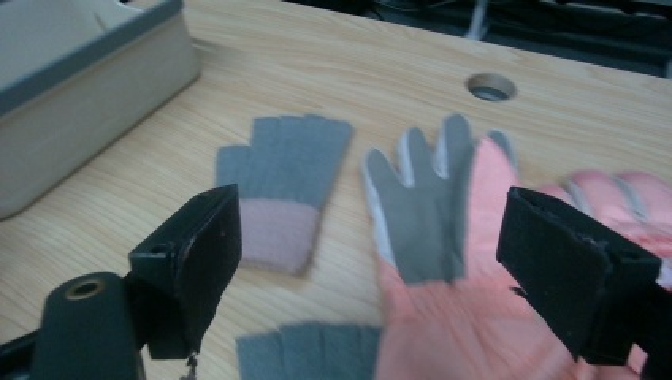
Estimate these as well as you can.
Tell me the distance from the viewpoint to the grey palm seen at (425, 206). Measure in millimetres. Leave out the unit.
221
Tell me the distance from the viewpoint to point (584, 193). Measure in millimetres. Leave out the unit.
227
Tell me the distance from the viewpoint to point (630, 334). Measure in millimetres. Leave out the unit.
65
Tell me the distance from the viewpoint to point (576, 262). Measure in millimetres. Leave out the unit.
69
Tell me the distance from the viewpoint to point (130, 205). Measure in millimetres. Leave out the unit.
280
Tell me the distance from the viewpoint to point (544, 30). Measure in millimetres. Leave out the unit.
1496
